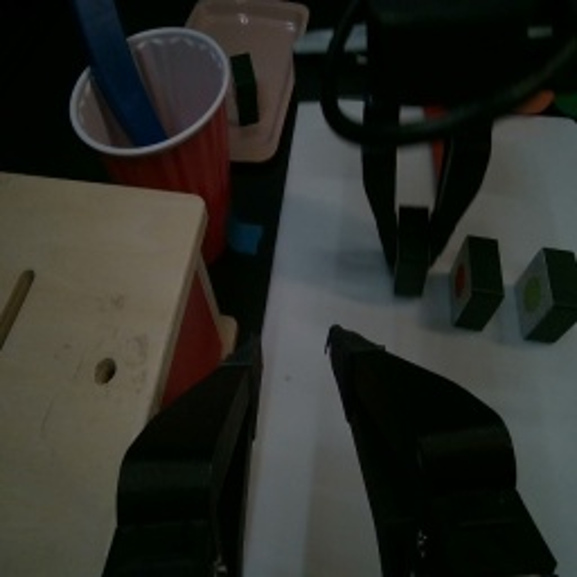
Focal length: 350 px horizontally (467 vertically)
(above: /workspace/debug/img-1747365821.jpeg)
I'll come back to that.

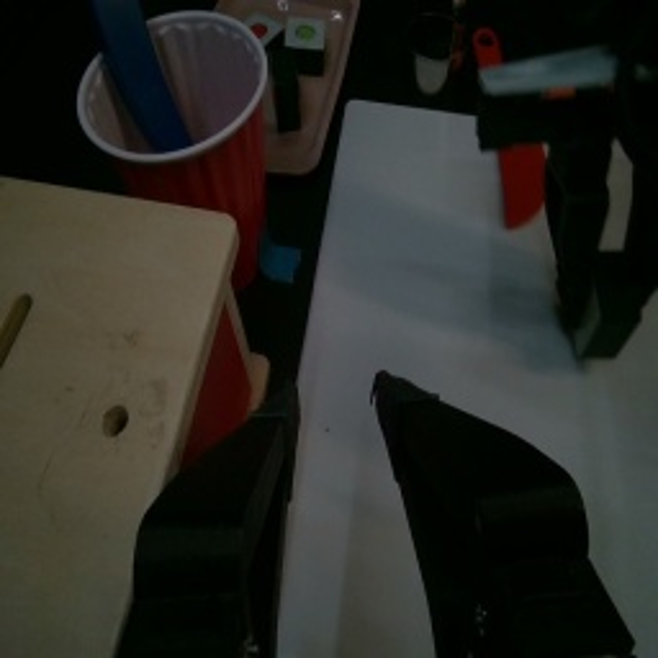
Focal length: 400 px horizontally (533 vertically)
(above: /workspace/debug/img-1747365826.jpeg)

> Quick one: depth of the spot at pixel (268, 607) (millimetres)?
99 mm
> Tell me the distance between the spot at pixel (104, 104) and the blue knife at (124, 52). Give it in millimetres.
23 mm
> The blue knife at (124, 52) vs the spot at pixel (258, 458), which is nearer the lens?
The spot at pixel (258, 458)
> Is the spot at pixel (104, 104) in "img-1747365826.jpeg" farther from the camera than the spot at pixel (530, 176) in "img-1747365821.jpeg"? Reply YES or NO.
NO
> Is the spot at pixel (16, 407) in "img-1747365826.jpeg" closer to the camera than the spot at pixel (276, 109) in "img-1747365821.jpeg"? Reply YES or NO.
YES
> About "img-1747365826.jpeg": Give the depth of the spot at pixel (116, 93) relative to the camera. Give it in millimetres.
216 mm
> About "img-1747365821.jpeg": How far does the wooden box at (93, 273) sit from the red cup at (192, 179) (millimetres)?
78 mm
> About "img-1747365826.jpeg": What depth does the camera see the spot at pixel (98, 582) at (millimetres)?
112 mm
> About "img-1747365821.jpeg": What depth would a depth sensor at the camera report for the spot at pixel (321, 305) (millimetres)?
256 mm
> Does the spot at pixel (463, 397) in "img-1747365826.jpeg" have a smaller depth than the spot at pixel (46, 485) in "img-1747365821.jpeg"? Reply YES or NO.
NO
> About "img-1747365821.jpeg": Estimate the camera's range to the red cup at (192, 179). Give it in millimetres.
210 mm
